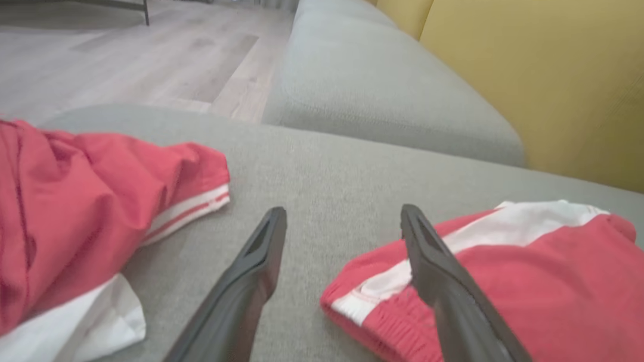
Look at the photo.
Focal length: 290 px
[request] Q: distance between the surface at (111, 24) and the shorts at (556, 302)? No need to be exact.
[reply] around 91 inches
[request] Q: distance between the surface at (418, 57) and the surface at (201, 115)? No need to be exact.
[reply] around 30 inches
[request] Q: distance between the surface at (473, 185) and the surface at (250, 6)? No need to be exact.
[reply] around 136 inches
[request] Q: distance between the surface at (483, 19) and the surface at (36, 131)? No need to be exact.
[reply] around 44 inches
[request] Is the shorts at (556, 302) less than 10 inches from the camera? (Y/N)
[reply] Y
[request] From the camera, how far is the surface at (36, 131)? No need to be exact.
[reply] around 7 inches
